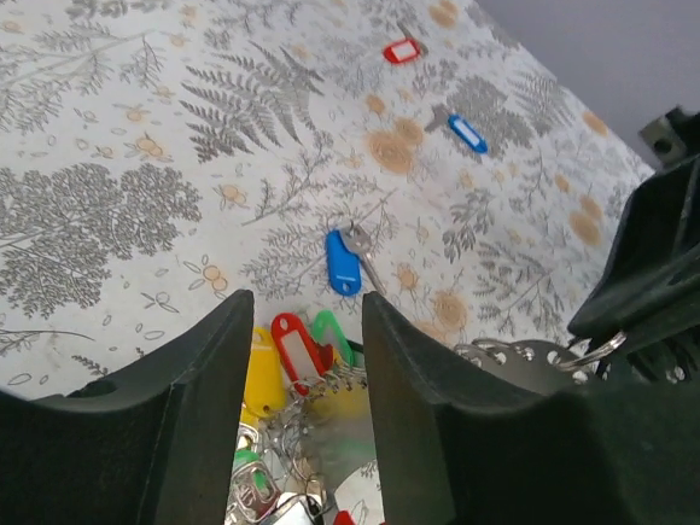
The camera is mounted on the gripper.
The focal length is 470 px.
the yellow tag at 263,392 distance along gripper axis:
1.1 centimetres
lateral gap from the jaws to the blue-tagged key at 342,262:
right by 2.0 centimetres
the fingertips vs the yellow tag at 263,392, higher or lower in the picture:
higher
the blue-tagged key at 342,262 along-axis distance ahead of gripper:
10.2 centimetres
